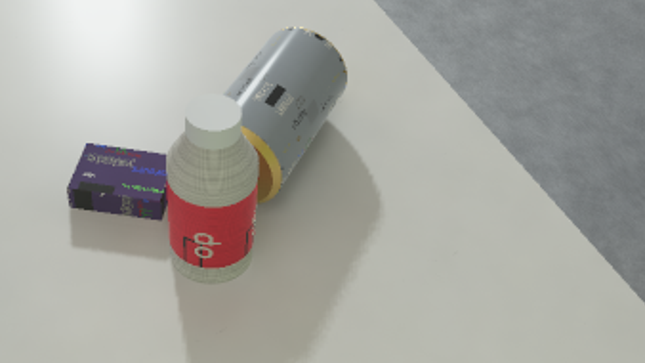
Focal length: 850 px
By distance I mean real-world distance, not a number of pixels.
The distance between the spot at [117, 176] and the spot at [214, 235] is 99mm.
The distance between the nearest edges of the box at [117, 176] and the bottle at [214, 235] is 15mm.
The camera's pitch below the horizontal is 44°.
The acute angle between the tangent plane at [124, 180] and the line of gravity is 90°.
